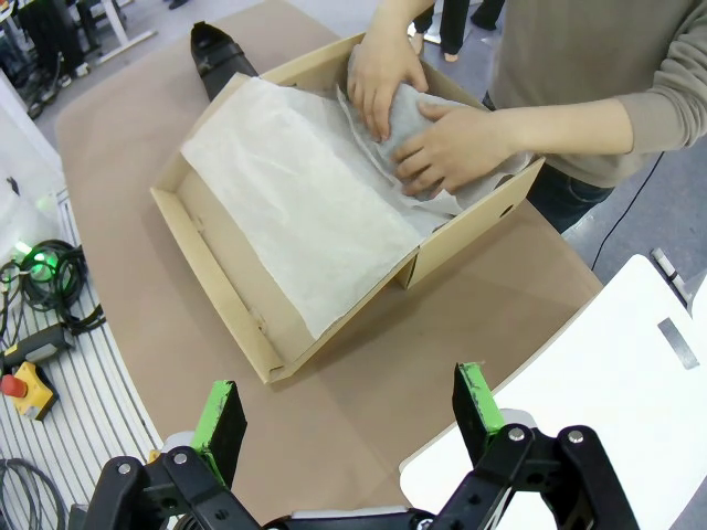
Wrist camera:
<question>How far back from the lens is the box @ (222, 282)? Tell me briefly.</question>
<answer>Roughly 52.3 cm.</answer>
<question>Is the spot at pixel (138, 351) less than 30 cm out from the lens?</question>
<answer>No</answer>
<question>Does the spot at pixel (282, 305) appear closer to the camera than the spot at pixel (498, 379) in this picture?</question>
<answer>No</answer>
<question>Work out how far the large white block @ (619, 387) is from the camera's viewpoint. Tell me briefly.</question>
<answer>29.9 cm.</answer>
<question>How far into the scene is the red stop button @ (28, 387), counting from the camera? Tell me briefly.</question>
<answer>It's roughly 53.2 cm from the lens.</answer>
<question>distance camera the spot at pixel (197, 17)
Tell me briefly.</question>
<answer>Its depth is about 193.3 cm.</answer>
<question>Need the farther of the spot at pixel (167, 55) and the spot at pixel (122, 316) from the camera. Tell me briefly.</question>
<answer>The spot at pixel (167, 55), it's more distant.</answer>
